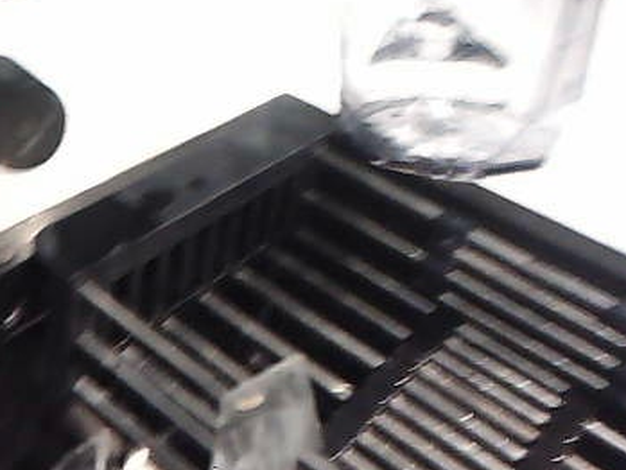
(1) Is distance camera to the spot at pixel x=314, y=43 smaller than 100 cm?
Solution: yes
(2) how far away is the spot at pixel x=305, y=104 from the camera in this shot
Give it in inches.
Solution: It's roughly 21.0 in from the lens.
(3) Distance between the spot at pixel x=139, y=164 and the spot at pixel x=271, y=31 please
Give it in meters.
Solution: The distance is about 0.239 m.
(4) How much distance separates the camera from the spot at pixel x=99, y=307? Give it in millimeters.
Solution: I'd estimate 363 mm.
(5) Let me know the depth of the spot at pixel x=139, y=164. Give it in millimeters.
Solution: 439 mm, roughly.
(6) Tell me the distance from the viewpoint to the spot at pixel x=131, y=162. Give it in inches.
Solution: Estimated at 17.7 in.
